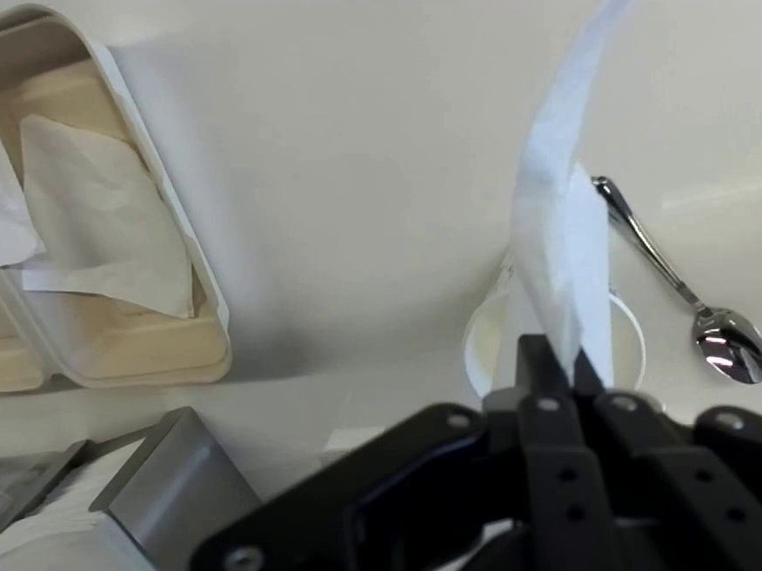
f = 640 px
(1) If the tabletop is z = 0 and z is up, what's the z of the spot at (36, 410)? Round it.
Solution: It's 0.00 m up.
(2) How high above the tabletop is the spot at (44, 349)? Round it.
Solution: Its height is 0.04 m.
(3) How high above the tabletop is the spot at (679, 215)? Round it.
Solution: Its height is 0.00 m.
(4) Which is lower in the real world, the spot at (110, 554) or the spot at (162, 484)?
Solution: The spot at (162, 484) is lower.
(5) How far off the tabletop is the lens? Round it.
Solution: The camera is at 0.38 m.
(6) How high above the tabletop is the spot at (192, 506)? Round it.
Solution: Its height is 0.06 m.
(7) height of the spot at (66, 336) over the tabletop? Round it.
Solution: Its height is 0.03 m.
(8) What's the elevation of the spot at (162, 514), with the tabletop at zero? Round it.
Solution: Its height is 0.08 m.
